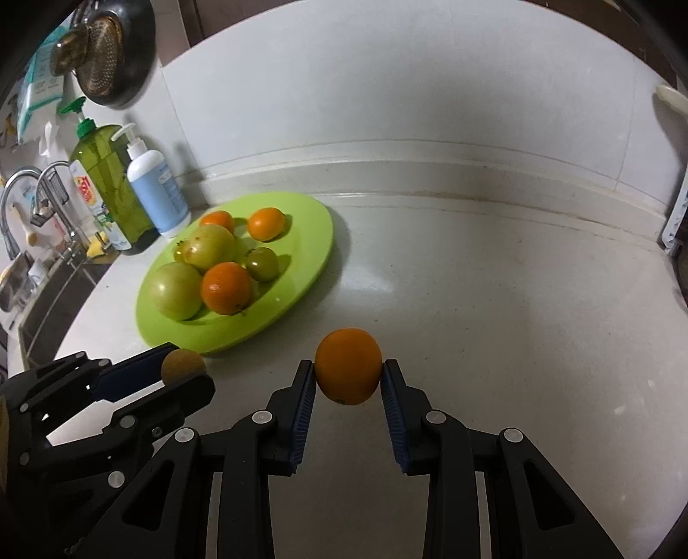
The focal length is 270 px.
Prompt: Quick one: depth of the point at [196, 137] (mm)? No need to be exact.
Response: I'd say 281 mm.

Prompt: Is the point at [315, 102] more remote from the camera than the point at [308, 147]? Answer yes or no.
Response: No

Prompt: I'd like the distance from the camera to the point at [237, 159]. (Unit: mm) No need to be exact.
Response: Roughly 306 mm from the viewpoint.

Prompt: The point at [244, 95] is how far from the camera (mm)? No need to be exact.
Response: Estimated at 230 mm.

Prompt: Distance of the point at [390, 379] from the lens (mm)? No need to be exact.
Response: About 101 mm.

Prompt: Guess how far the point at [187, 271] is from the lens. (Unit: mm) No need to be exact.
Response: 185 mm or so.

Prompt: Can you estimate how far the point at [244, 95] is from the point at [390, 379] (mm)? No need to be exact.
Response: Straight line: 331 mm.

